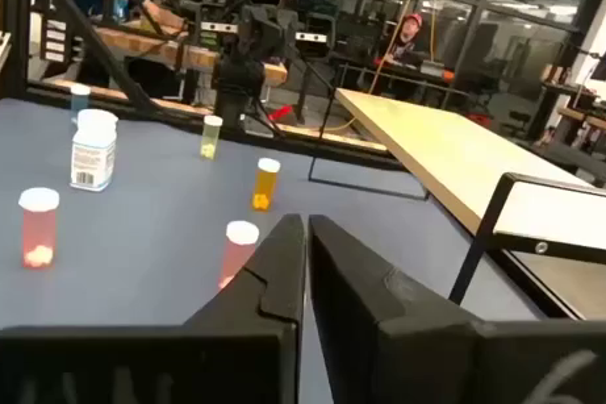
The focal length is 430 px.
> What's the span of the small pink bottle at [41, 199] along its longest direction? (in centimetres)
6.6 centimetres
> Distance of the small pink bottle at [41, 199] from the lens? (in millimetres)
331 millimetres
